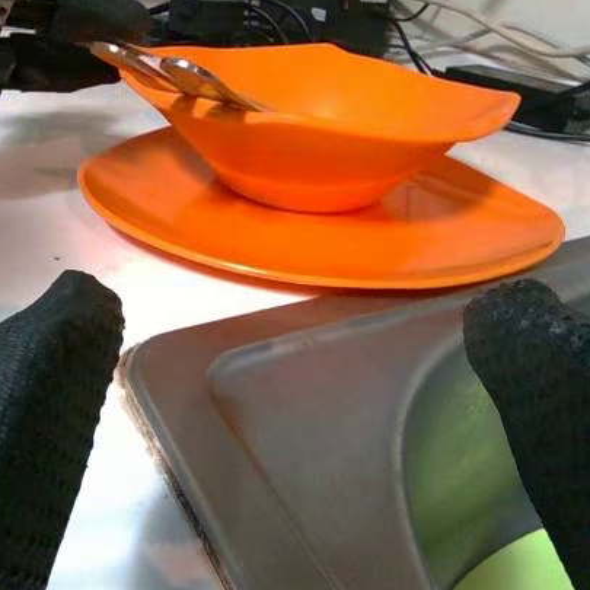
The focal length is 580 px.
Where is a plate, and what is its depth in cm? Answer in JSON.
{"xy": [449, 227], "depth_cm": 29.1}
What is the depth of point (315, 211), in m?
0.288
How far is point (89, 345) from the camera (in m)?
0.085
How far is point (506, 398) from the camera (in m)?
0.090
